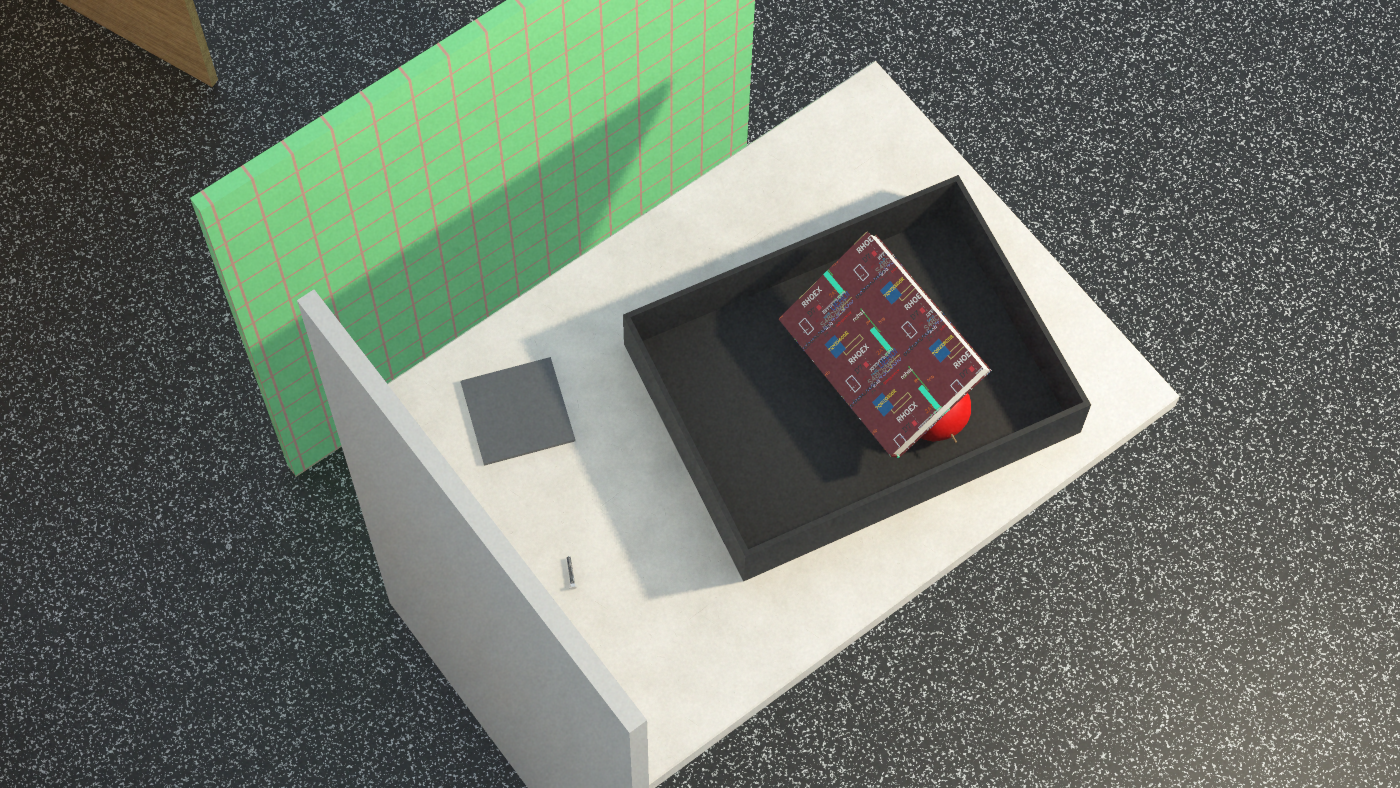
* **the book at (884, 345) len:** 0.7 feet
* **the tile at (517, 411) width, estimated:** 0.3 feet
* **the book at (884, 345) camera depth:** 8.7 feet
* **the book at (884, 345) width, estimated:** 0.5 feet
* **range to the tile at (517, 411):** 8.9 feet
